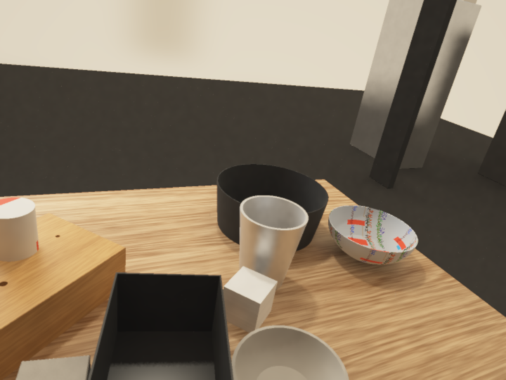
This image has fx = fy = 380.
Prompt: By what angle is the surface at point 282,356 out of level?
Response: 42°

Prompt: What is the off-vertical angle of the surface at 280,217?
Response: 7°

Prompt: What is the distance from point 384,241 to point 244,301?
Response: 0.301m

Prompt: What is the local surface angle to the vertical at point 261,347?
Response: 37°

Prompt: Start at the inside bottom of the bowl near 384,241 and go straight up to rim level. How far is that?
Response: 0.039m

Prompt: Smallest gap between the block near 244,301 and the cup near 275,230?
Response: 0.014m

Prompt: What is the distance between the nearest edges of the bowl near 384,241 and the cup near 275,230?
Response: 0.083m

